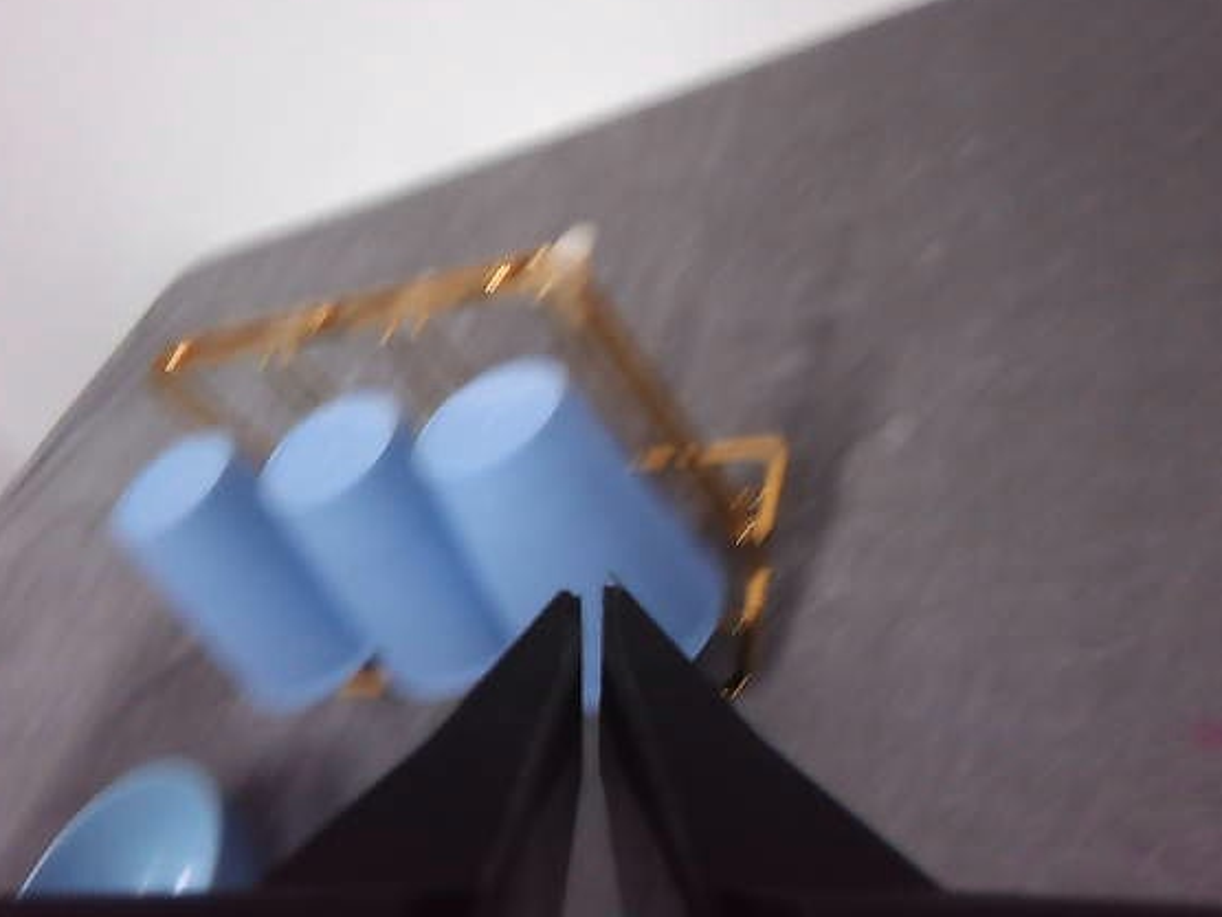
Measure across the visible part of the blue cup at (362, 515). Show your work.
Actual span ≈ 12.4 cm
Endpoints: (311, 414), (452, 693)
Span in pixels = √((452 - 311)² + (693 - 414)²) = 313 px
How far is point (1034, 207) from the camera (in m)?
0.475
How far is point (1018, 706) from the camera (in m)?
0.323
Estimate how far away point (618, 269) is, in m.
0.630
